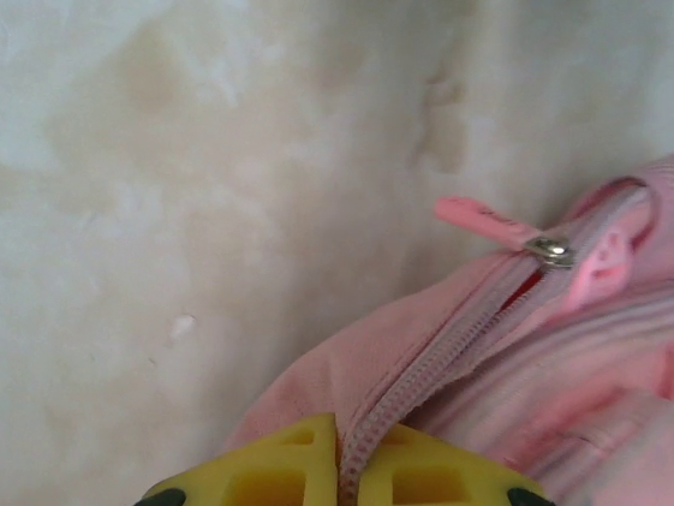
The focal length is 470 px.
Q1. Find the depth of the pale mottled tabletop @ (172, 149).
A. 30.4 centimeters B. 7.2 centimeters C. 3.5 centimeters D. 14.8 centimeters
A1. D

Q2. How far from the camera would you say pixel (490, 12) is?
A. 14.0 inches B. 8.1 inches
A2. B

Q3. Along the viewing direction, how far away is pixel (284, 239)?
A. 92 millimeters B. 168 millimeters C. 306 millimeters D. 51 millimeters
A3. B

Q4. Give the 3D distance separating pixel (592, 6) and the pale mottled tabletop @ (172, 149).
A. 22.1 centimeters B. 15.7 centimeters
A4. A

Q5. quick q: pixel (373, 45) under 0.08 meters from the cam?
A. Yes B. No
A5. B

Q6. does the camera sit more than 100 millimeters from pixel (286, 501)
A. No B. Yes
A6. A

